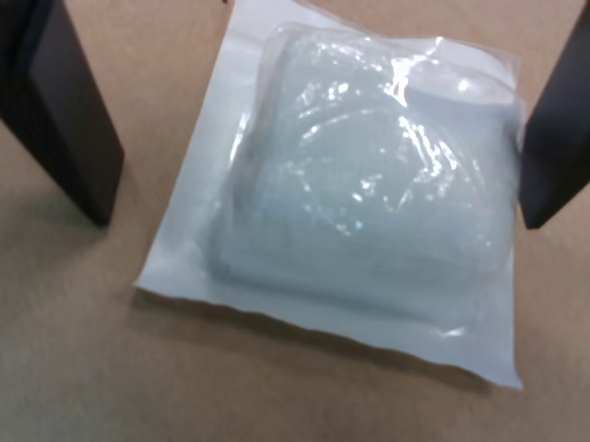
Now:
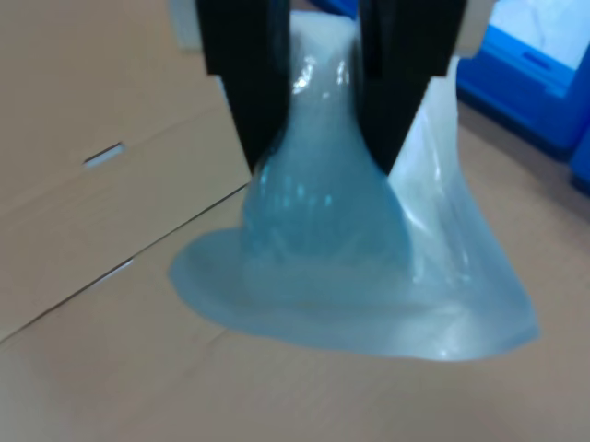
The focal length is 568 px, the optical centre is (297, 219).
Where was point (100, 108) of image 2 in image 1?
out of view
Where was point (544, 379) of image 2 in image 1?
out of view
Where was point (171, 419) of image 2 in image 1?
out of view
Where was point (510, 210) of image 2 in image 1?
out of view
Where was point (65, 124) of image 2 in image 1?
out of view
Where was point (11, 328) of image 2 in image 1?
out of view
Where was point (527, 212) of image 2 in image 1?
out of view
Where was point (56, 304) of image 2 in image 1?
out of view
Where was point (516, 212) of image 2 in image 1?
out of view
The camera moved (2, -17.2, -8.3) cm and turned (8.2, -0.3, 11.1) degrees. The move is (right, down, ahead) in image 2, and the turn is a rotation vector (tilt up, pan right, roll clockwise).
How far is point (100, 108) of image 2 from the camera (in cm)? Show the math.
Same point in image 1: out of view, so can't triangulate
Estimated depth ≈ 41.6 cm
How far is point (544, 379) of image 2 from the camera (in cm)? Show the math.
Same point in image 1: out of view, so can't triangulate
Estimated depth ≈ 29.8 cm
